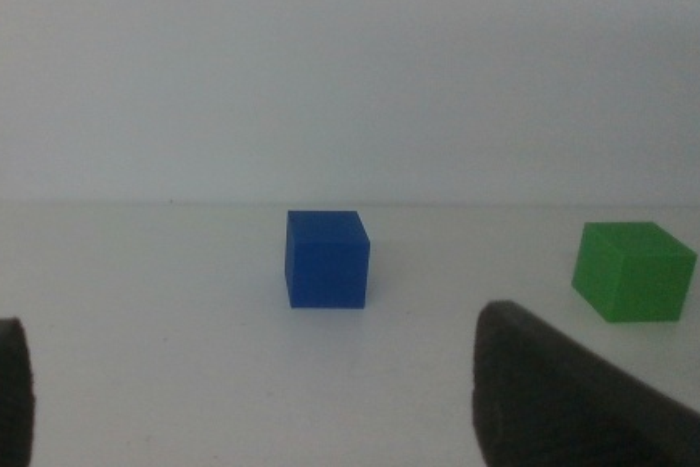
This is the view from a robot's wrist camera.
1. Which way does the green cube near (634, 271) travel if it's shoved outward, away from the photo's middle, left or right? Return JSON.
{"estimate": "right"}
2. If the gripper pulled the green cube near (634, 271) sideways toward itself, which way would the green cube near (634, 271) slide, left or right, from the camera's view? Return JSON.
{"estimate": "left"}
3. In the camera's view, which way, right or left, should the blue cube near (327, 258) be pushed to move it toward the gripper? Return JSON.
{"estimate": "left"}
